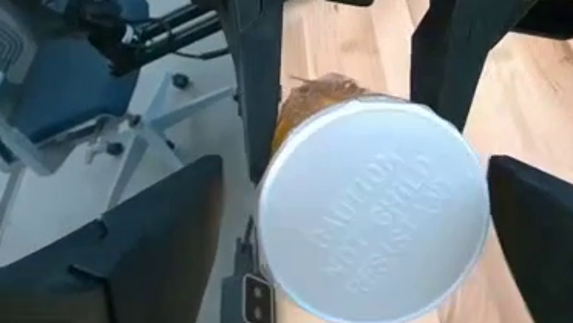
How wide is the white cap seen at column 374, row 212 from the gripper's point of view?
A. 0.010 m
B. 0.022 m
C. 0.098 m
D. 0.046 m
D. 0.046 m
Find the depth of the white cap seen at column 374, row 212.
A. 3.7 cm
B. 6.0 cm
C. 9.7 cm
C. 9.7 cm
